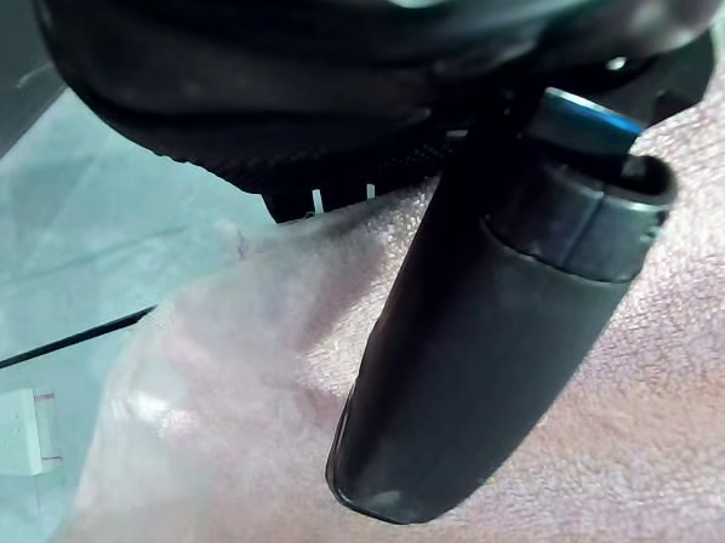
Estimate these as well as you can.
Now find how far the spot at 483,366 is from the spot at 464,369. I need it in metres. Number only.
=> 0.003
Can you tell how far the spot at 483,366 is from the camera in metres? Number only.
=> 0.059
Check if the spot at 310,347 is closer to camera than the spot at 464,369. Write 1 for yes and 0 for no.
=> 0
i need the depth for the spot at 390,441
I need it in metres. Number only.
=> 0.068
